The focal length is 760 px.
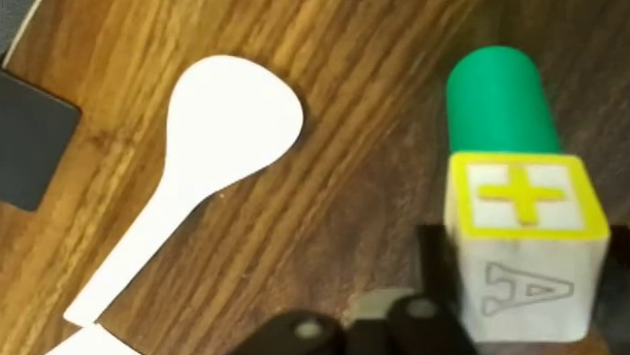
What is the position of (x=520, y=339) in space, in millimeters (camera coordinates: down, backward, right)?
(34, -158, 44)

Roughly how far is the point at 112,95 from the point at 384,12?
8.8cm

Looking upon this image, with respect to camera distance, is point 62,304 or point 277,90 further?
point 62,304

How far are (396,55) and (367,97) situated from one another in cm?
1.7

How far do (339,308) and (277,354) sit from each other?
7.01 inches

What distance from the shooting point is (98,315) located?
29.8cm

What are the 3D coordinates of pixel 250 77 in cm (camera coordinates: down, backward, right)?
(-2.8, -21.9, -1.8)

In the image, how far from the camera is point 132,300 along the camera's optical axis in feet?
0.968

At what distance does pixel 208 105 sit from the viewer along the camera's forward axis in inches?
8.96

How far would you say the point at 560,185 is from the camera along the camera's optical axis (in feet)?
0.518

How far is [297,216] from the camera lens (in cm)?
26.2

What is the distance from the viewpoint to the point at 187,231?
271mm

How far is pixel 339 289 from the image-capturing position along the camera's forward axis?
0.923ft

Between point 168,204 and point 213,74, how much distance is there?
52 mm

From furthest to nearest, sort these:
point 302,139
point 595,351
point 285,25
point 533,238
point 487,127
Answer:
1. point 595,351
2. point 302,139
3. point 285,25
4. point 487,127
5. point 533,238

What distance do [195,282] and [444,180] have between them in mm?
103

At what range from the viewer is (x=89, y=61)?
23.3cm

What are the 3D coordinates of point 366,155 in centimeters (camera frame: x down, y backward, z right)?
(-0.7, -24.4, 1.7)

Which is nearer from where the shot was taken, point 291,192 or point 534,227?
point 534,227

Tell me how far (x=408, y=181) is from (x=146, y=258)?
3.75 inches

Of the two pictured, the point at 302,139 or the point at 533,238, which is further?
the point at 302,139

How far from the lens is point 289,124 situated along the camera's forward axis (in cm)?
22.8

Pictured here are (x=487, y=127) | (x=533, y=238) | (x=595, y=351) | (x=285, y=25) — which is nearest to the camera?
(x=533, y=238)
